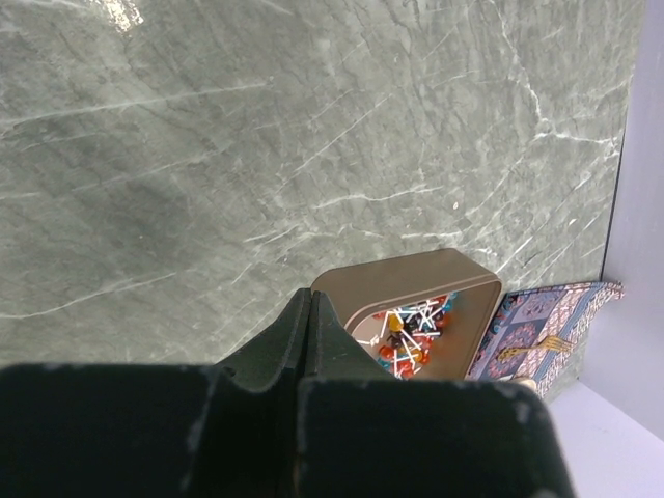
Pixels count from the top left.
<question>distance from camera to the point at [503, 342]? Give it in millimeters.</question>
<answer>The depth is 604 mm.</answer>
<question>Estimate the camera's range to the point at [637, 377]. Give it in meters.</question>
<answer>0.821 m from the camera.</answer>
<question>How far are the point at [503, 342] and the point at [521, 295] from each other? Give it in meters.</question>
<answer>My estimate is 0.096 m.</answer>
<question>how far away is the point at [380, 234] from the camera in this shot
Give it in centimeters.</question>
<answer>Maybe 34.9 cm.</answer>
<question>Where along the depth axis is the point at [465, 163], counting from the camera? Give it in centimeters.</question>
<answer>Close to 36.4 cm.</answer>
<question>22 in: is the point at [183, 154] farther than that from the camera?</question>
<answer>no</answer>
